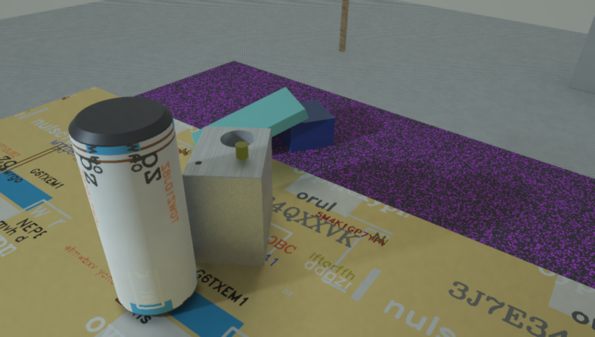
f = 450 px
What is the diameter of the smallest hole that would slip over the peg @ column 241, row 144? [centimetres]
0.9
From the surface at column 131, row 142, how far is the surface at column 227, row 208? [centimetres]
9.8
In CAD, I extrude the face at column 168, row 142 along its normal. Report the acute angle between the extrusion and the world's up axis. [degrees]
90
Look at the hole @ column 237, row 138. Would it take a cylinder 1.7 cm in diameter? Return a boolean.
True
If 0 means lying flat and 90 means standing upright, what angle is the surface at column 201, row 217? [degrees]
90
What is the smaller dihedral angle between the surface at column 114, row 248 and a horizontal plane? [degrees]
90
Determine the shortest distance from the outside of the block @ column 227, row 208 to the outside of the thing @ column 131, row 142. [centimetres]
0.5
